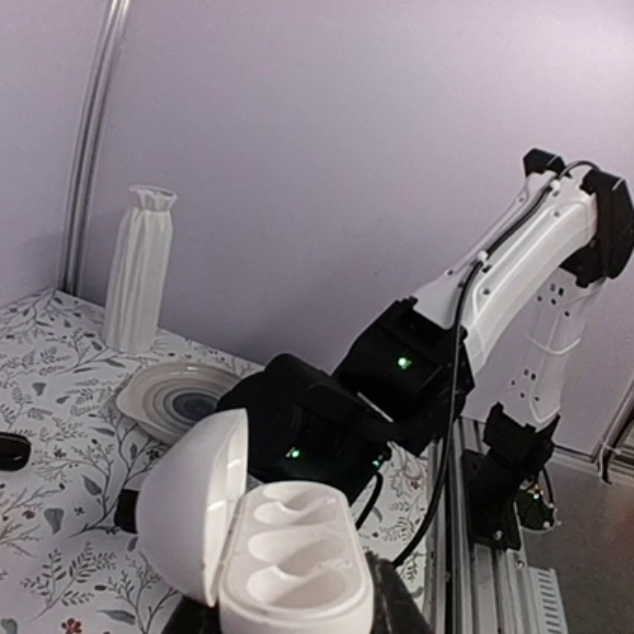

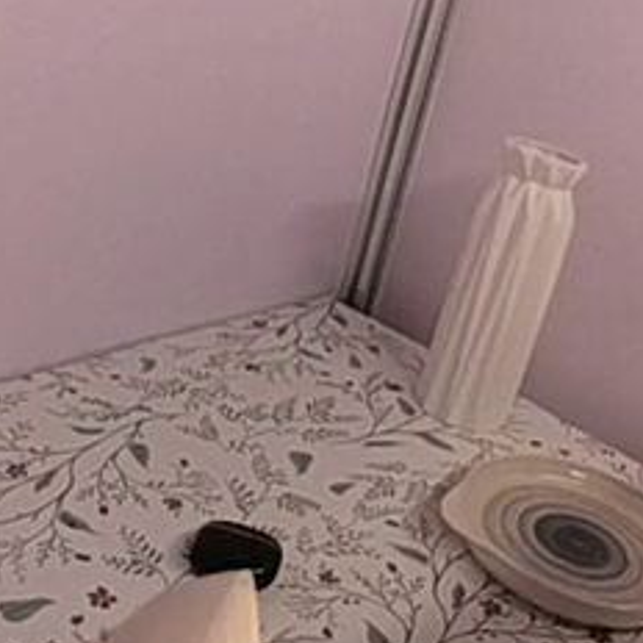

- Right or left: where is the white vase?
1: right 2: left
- 1
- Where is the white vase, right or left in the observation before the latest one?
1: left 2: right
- 1
